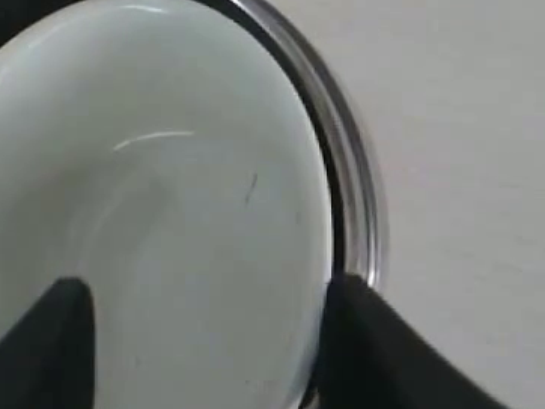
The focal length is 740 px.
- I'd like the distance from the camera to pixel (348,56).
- About 0.226m.
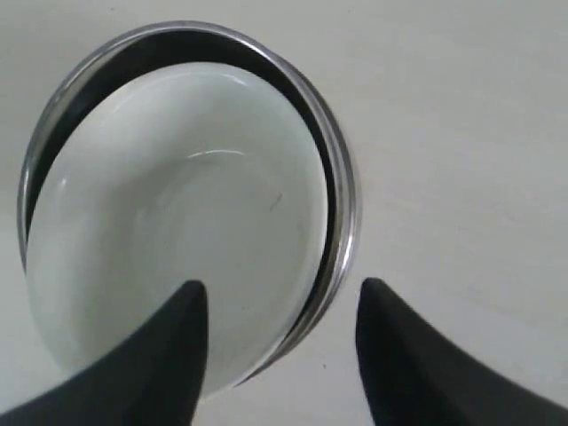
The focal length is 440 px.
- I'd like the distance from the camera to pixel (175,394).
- About 0.089m.
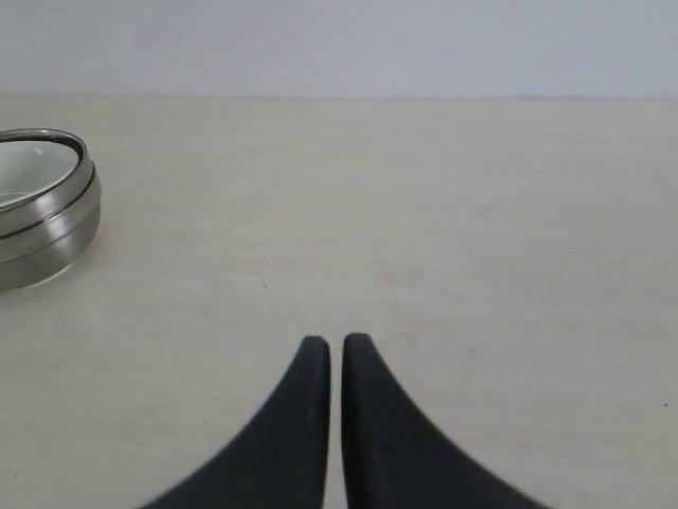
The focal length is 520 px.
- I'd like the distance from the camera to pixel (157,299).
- About 0.380m.
